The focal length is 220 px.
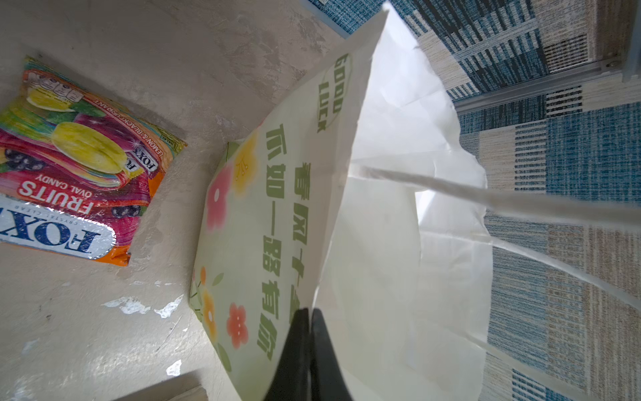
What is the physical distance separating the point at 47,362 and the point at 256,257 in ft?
0.837

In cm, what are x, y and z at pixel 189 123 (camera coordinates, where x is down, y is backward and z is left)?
(-8.3, -28.4, 15.0)

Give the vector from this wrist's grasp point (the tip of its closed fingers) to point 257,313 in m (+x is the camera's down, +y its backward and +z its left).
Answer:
(0.011, -0.029, 0.027)

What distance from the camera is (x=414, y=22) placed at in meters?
0.468

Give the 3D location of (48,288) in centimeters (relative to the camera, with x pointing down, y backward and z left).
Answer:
(8.4, -21.0, 24.4)

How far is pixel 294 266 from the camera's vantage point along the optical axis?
0.328 feet

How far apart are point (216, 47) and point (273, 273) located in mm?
313

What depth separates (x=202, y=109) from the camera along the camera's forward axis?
29.3 cm

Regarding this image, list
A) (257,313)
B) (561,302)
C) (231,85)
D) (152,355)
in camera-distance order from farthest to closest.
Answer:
(561,302), (231,85), (152,355), (257,313)

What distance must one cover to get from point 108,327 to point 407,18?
0.664m

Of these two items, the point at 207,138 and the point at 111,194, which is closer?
the point at 111,194

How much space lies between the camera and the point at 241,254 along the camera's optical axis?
0.481 ft

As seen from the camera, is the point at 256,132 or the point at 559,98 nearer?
the point at 256,132

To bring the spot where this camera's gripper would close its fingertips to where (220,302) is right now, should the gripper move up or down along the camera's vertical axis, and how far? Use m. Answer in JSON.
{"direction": "down", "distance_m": 0.026}

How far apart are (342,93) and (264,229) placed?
7.7cm

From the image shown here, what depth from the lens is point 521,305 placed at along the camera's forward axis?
59.2 cm

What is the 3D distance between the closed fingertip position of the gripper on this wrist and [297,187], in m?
0.055

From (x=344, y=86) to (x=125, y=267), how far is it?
11.29 inches

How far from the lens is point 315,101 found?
10.7cm

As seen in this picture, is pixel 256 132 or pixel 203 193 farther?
pixel 203 193

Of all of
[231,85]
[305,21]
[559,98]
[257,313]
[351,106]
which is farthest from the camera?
[559,98]

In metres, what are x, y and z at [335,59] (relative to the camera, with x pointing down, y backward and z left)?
(-0.060, -0.107, -0.013)

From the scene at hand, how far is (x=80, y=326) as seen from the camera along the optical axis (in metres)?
0.223

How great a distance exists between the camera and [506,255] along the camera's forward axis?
2.051ft

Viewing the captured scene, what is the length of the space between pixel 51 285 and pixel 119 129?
0.152 metres

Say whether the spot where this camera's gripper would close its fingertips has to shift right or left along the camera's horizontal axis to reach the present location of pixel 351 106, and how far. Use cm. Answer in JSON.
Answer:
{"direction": "right", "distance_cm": 1.8}

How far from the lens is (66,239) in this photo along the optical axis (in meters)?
0.196
